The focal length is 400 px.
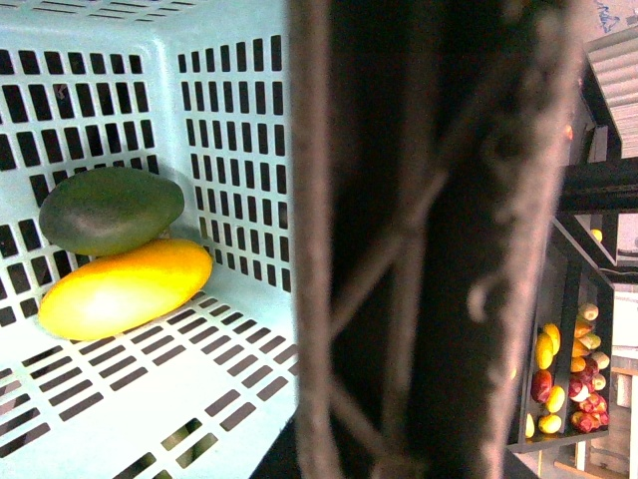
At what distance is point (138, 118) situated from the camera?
0.945 feet

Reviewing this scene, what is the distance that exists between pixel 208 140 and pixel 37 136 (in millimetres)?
103

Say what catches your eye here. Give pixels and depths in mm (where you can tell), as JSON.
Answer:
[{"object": "avocado", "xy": [110, 209], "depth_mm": 238}, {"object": "mango", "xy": [125, 288], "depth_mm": 242}, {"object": "basket", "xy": [121, 419]}]

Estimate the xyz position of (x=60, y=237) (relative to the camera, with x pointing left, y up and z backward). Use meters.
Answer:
(0.152, 0.005, -0.232)

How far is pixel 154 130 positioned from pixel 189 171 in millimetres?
40

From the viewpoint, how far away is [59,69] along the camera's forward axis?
244mm

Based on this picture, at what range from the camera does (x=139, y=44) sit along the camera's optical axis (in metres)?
0.274

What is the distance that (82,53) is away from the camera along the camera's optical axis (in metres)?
0.251

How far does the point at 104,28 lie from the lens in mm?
253

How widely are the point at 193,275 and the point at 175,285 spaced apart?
0.016 m

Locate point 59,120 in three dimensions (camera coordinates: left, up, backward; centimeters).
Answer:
(16.5, 7.9, -25.0)

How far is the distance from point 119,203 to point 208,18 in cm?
12.6

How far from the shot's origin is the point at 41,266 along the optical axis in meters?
0.259

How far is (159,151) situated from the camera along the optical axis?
0.995ft

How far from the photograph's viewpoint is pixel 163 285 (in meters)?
0.258
